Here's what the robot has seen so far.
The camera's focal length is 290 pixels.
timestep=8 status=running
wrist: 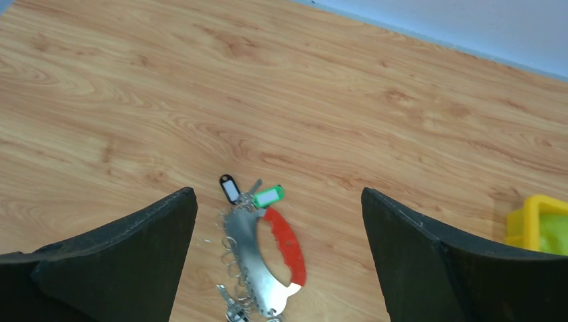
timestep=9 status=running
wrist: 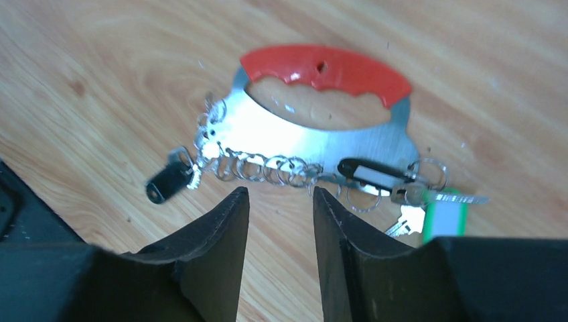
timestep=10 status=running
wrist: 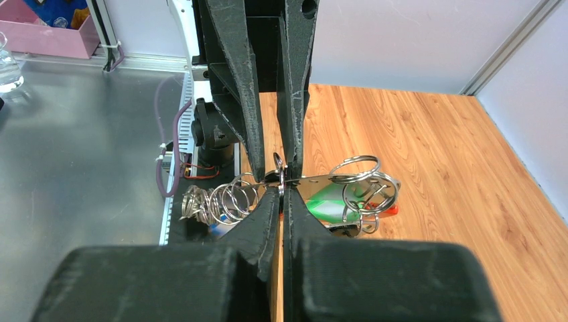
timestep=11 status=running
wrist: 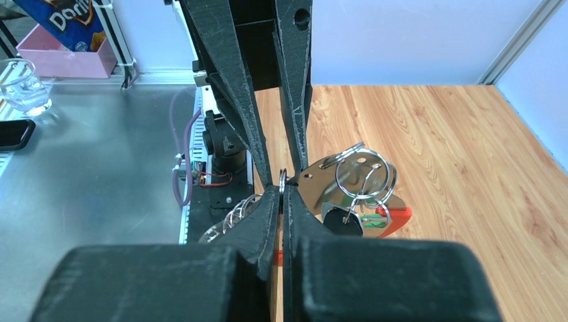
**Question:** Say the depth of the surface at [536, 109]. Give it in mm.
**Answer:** 727 mm.

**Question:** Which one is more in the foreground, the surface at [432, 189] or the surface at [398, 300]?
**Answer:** The surface at [398, 300].

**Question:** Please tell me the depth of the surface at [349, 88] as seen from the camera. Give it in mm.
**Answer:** 765 mm.

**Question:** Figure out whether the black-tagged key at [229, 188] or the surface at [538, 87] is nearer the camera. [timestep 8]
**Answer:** The black-tagged key at [229, 188].

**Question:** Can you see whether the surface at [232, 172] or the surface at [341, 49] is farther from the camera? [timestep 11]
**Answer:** The surface at [341, 49].

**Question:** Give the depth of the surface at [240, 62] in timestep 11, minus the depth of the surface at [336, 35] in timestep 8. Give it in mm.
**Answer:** -424 mm.

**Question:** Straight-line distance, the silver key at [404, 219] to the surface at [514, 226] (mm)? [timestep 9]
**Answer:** 64 mm.

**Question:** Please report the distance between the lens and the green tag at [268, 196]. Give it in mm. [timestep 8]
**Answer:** 432 mm.

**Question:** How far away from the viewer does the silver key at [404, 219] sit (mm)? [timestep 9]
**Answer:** 191 mm.

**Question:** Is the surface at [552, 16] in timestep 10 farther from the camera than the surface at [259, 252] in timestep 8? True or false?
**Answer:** True.

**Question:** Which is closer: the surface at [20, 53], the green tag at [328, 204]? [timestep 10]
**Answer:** The green tag at [328, 204].

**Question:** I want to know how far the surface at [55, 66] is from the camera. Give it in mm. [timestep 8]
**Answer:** 496 mm.

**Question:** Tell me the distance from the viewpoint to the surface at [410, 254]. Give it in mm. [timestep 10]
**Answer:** 33 mm.

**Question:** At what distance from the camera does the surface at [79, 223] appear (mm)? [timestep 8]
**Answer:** 404 mm.

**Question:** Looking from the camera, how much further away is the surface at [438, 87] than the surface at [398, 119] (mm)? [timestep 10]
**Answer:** 144 mm.

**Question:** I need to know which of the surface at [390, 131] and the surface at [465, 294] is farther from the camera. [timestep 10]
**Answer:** The surface at [390, 131].

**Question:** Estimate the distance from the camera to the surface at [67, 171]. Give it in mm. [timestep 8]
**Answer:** 431 mm.

